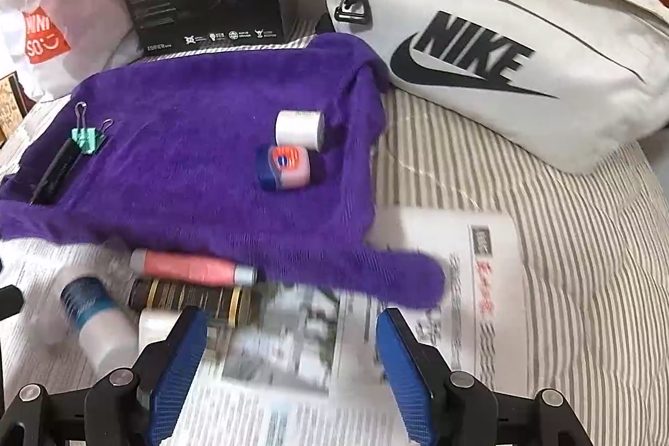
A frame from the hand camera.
Not the length, the width: how wide is the white roll near <299, 128>? I need it in centimetres. Just the number.
3.5
From the camera, how far is the pale bag near <504, 19>? I need it in centimetres. Just the number.
17.1
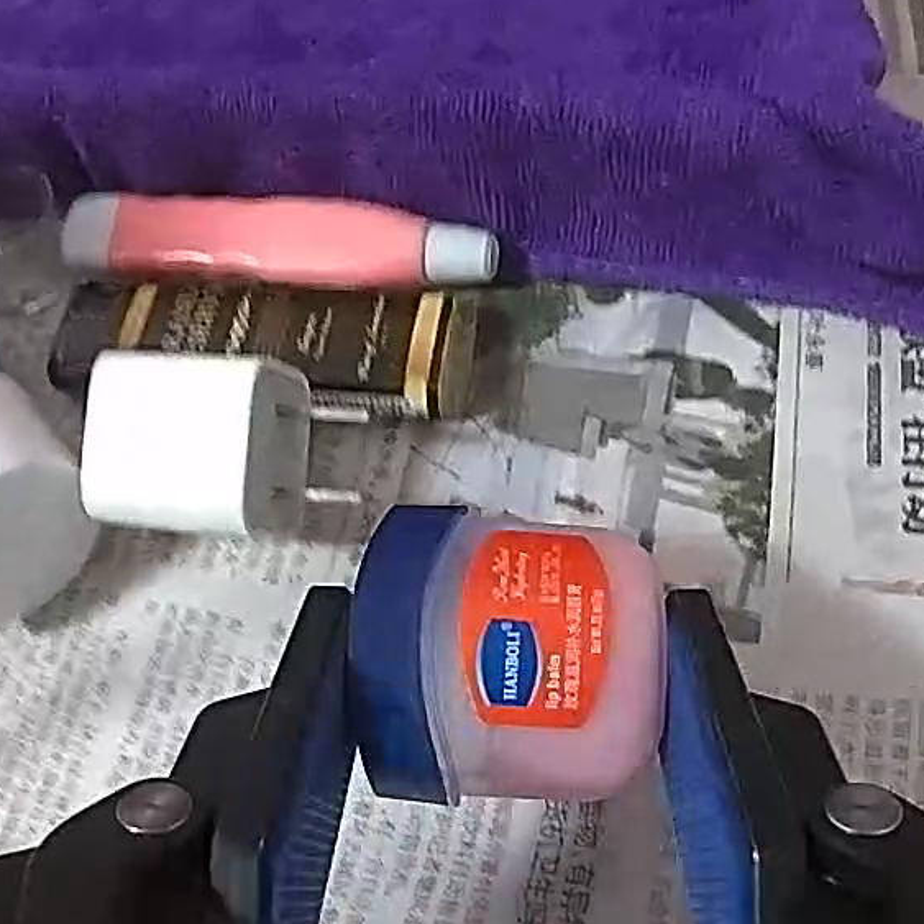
Not the length, the width: how wide is the small jar near <503, 639>? I need it in centimetres. Just the number.
3.4
From the camera, how far is the blue lid near <384, 683>? I need it in centimetres. Just the number.
10.3
